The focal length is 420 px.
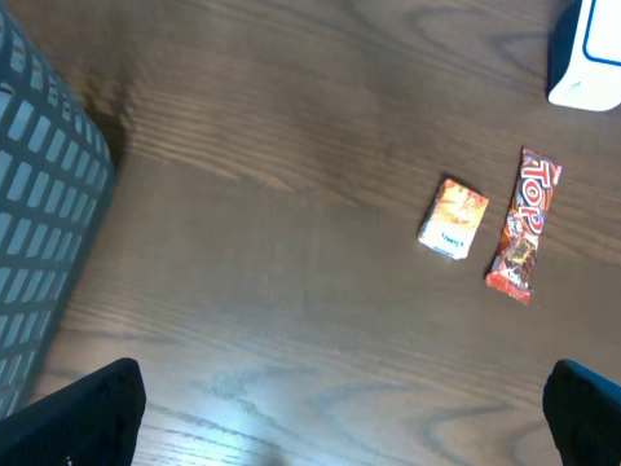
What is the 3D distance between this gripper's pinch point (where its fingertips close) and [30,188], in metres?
0.30

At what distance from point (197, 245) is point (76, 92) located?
0.713 feet

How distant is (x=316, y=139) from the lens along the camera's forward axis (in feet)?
1.58

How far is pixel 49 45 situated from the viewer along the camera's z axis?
489 mm

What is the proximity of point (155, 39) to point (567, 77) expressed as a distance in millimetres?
471

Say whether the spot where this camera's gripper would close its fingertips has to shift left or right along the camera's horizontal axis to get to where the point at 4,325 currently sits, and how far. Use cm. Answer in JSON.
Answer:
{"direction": "left", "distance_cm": 23.8}

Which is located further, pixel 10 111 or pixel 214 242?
pixel 214 242

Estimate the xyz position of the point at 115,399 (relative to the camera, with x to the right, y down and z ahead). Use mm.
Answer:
(-39, 34, 88)

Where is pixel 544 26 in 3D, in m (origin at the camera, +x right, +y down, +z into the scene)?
(0.301, -0.267, 0.515)

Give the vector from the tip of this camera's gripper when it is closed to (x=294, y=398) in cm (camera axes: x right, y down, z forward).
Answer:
(-2.3, 13.8, 34.4)

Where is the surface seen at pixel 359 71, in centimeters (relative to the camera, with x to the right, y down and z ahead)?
(5.9, -19.2, 49.6)

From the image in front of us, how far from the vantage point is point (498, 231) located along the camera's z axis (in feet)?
1.55

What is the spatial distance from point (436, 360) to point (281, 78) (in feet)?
1.20

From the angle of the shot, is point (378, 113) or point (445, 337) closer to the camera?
point (445, 337)

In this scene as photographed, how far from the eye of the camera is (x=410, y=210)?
47.2cm

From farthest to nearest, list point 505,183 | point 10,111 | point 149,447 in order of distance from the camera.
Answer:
1. point 505,183
2. point 149,447
3. point 10,111

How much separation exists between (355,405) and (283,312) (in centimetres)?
12.3

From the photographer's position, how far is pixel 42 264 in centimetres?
36.1

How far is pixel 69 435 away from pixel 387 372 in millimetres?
407

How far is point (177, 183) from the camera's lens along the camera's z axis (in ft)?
1.54

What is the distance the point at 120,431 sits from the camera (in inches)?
3.55

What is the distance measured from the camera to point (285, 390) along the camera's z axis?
44.1 centimetres

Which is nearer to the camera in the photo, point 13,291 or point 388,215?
point 13,291

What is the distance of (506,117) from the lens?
0.49 meters

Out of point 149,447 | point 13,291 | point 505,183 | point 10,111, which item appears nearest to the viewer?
point 10,111

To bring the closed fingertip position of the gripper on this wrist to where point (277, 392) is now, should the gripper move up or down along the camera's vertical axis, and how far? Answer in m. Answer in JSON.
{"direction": "down", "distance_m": 0.132}

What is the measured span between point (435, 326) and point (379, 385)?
0.286 ft
